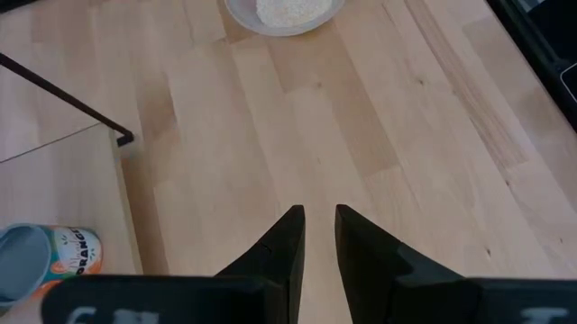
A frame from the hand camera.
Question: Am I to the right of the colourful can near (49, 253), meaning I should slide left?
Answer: Yes.

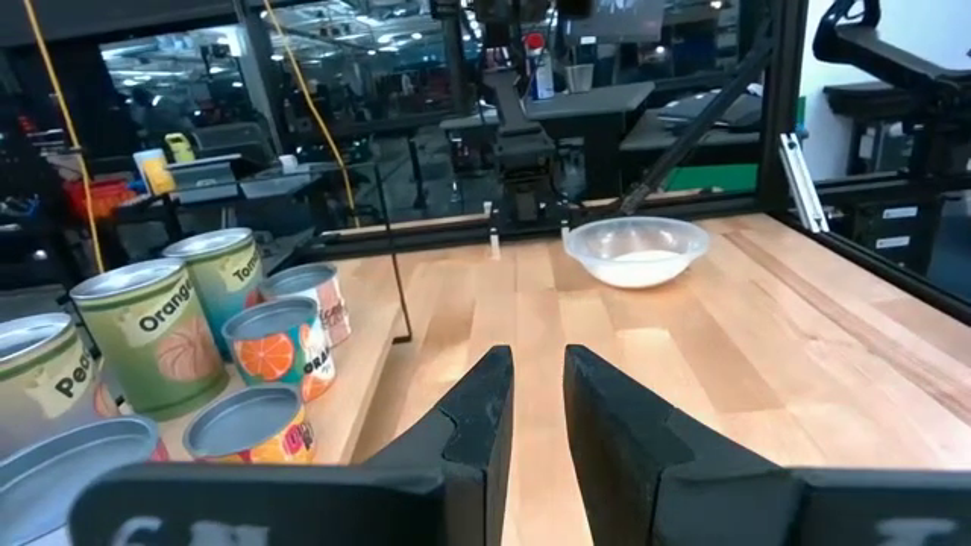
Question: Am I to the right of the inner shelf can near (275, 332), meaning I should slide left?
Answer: Yes.

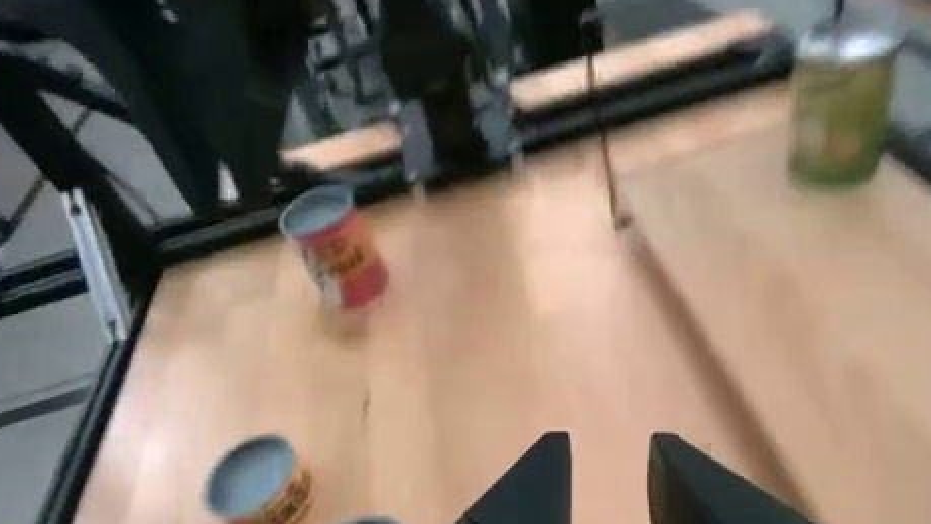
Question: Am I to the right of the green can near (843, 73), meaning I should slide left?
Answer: No.

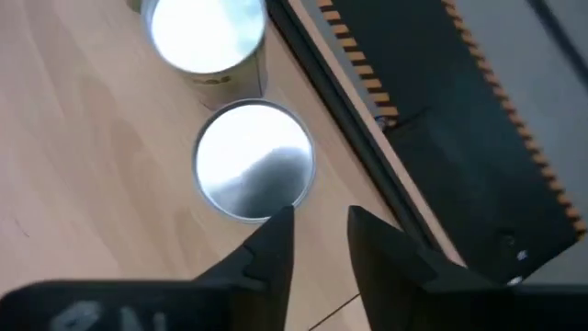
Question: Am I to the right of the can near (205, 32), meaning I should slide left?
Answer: Yes.

